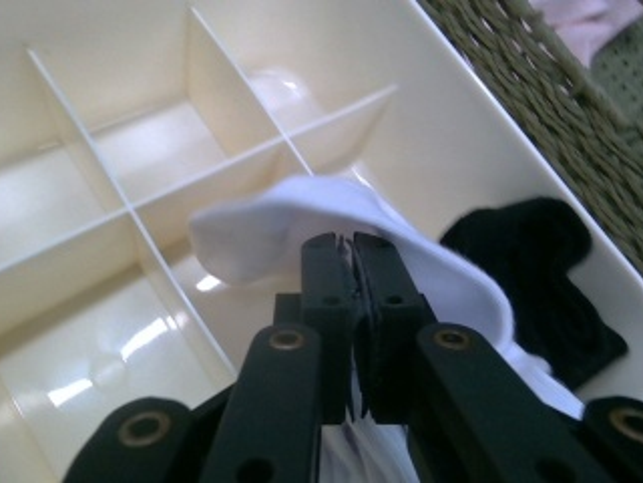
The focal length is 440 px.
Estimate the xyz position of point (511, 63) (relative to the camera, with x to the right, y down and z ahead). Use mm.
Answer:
(88, -83, 206)

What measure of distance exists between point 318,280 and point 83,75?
0.128 metres

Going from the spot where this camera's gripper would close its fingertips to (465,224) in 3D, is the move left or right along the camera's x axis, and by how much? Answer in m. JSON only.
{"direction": "right", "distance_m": 0.042}

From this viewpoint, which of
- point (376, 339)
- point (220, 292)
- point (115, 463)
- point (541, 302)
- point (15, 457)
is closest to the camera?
point (115, 463)

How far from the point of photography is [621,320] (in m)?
0.146

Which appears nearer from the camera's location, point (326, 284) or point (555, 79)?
point (326, 284)

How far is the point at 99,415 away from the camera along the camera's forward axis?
14.3 cm

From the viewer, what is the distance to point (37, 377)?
14.1cm

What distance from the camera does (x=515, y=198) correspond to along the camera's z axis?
159 mm

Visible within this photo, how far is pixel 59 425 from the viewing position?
0.138 metres

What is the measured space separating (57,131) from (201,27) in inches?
2.74

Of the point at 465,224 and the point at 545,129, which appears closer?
the point at 465,224

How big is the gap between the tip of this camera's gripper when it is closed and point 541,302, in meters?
0.071

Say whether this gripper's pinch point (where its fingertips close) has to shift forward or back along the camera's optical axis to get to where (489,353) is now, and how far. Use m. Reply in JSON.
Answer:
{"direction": "back", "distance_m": 0.045}

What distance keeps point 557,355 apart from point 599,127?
113mm

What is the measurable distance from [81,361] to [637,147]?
0.760ft

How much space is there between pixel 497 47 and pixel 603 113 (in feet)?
0.184

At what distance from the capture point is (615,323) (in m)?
0.147

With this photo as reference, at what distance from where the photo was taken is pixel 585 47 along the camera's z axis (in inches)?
9.62

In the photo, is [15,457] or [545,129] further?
[545,129]

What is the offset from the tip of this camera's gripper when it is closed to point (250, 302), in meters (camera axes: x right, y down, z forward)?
(-0.034, 0.017, 0.059)

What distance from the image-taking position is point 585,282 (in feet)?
0.500

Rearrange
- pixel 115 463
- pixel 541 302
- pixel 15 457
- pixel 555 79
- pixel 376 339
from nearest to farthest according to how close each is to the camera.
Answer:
pixel 115 463, pixel 376 339, pixel 15 457, pixel 541 302, pixel 555 79

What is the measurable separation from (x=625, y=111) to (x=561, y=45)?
0.126 feet

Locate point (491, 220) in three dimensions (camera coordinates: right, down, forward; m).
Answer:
(0.053, -0.007, 0.140)

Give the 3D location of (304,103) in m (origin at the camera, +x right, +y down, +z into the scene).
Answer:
(-0.009, -0.068, 0.215)

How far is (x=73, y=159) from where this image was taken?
0.554 ft
